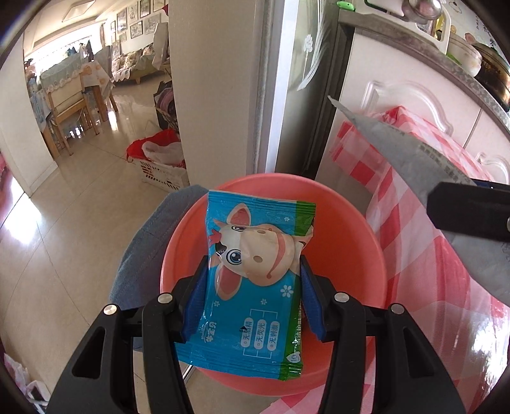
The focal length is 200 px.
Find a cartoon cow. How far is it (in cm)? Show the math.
Position in the image: (261, 253)
Edge pixels: (209, 243), (298, 273)
Apparent span = √((298 - 209)² + (273 - 243)²) = 94 px
True span ≈ 5.3 cm
Depth = focal length × true span / apparent span = 200 × 5.3 / 94 = 11.3 cm
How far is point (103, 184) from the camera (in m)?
0.936
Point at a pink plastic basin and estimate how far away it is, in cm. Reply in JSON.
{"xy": [344, 252], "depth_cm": 23.0}
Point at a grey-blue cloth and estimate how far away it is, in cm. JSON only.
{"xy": [137, 279], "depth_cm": 16.9}
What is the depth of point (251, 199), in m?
0.133
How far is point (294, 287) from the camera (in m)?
0.099
